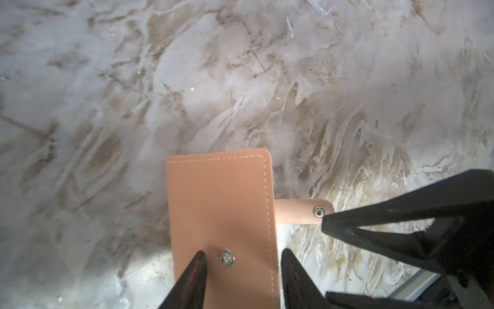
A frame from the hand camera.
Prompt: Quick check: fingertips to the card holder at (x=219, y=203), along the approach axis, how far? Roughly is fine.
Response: 0.01 m.

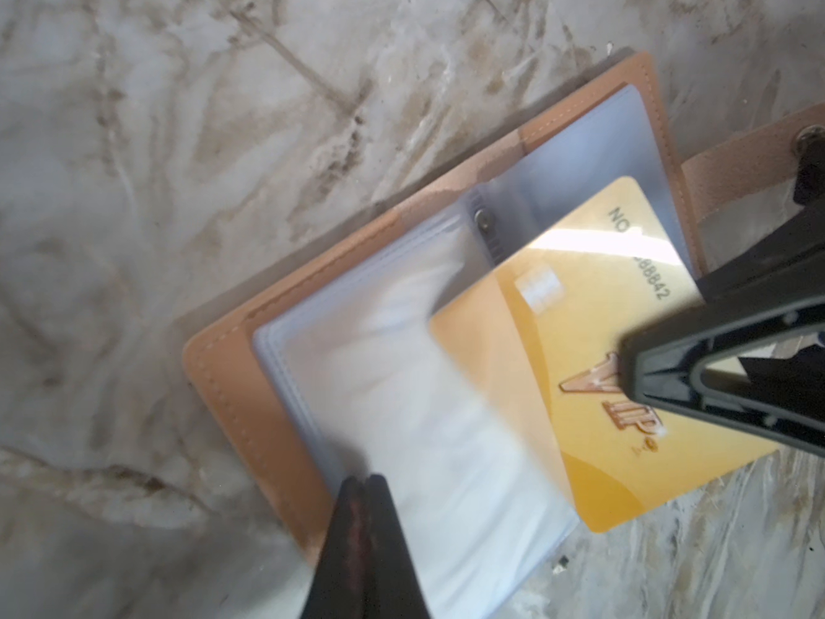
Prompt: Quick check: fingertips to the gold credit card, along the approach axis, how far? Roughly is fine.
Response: 0.02 m.

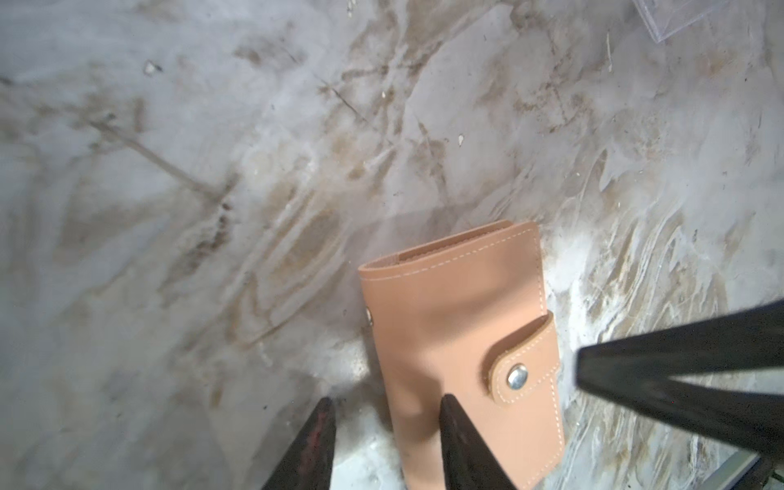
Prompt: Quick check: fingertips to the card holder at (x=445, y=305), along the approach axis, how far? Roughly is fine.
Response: 0.01 m.

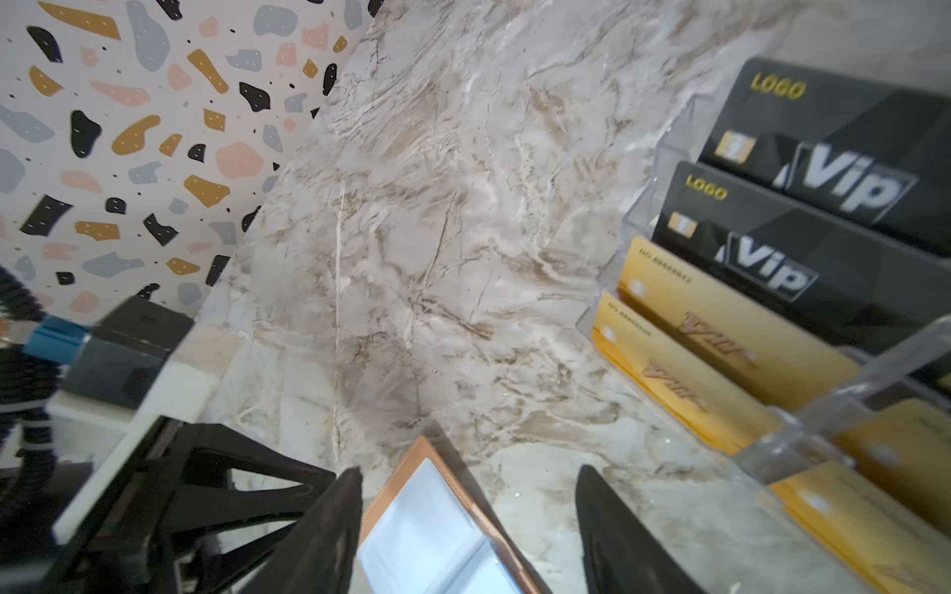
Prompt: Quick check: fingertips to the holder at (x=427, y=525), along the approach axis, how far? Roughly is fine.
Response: 0.08 m.

